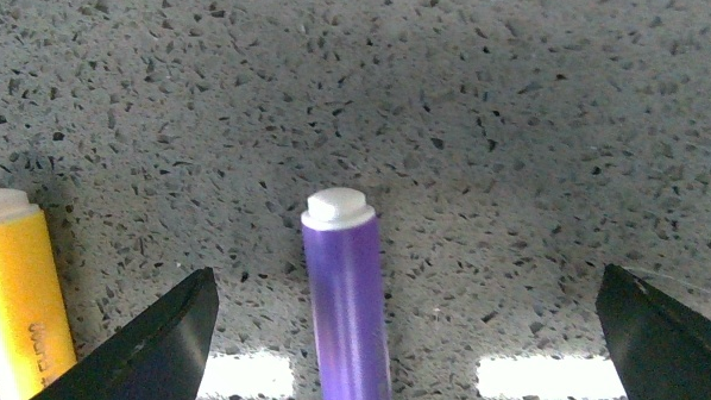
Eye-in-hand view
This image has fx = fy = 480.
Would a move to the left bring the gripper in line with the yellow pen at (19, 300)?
Yes

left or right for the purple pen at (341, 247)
left

